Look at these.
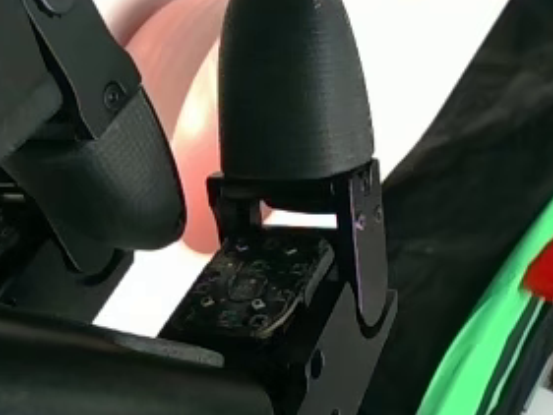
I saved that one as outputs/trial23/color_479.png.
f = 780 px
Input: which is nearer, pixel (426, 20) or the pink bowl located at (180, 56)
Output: When pixel (426, 20) and the pink bowl located at (180, 56) are compared by distance to the camera, the closer is the pink bowl located at (180, 56).
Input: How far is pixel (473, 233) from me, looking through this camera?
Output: The range from the camera to pixel (473, 233) is 0.902 meters.
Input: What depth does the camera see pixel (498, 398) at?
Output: Pixel (498, 398) is at a depth of 1.162 meters.
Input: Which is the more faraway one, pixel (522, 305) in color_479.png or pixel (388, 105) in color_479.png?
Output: When pixel (522, 305) in color_479.png and pixel (388, 105) in color_479.png are compared by camera distance, the farther is pixel (522, 305) in color_479.png.
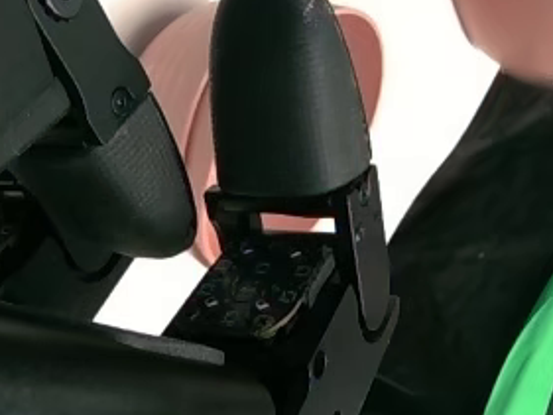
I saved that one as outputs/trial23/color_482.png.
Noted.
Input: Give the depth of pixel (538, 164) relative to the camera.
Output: The distance from the camera to pixel (538, 164) is 0.915 meters.
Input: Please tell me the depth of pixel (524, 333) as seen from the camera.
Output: Pixel (524, 333) lies at roughly 0.833 meters from the camera.
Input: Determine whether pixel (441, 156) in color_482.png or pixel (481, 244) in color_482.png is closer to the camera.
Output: Of pixel (441, 156) in color_482.png and pixel (481, 244) in color_482.png, the shallower in depth is pixel (441, 156) in color_482.png.
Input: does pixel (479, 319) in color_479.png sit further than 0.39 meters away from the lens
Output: yes
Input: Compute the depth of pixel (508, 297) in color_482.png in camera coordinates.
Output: Pixel (508, 297) in color_482.png is at a depth of 0.856 meters.
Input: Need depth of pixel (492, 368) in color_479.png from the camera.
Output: The image puts pixel (492, 368) in color_479.png at a depth of 0.960 meters.
